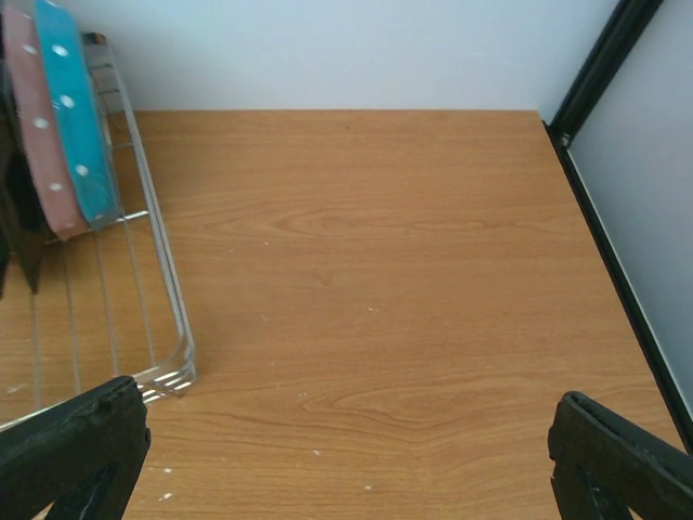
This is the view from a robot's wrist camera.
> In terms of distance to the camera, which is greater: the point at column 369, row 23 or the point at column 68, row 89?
The point at column 369, row 23.
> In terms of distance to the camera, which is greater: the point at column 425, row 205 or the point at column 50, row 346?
The point at column 425, row 205.
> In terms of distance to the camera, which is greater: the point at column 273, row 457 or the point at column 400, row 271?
The point at column 400, row 271.
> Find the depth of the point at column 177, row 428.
Approximately 34.3 centimeters.
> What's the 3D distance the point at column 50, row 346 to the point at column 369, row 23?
Approximately 46.0 centimeters.
